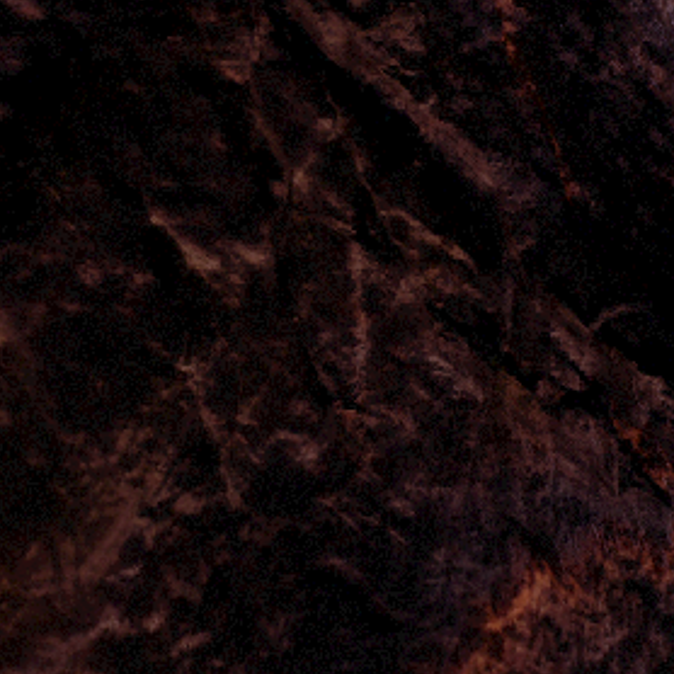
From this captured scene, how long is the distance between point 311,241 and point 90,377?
33cm

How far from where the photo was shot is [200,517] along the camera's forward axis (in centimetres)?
74

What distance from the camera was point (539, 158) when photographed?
4.05ft

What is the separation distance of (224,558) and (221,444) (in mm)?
113

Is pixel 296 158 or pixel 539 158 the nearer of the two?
pixel 296 158

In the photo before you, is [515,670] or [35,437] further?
[515,670]

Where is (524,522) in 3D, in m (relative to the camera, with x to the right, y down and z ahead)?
(0.20, 0.20, 0.90)

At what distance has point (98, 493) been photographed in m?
0.71

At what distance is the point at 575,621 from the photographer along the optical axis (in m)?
0.87

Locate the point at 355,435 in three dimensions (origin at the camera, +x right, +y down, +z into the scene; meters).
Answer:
(0.01, 0.10, 0.86)

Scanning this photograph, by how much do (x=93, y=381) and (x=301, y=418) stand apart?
0.22 metres

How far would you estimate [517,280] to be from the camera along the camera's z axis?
3.61ft

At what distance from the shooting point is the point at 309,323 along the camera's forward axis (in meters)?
0.90

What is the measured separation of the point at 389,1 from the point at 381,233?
479 millimetres

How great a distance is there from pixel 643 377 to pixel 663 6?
2.82 feet

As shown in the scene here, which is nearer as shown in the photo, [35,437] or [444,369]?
[35,437]

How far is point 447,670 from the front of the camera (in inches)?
30.3

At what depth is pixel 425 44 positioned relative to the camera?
1240mm

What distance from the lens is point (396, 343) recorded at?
943 mm

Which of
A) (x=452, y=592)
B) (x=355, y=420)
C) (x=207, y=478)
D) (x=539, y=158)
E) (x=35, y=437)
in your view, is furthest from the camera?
(x=539, y=158)

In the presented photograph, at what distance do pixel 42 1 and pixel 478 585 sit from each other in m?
0.89

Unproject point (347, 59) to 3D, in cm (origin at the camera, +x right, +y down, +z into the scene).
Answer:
(1, -42, 115)

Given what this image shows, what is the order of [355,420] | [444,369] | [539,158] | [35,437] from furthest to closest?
[539,158], [444,369], [355,420], [35,437]
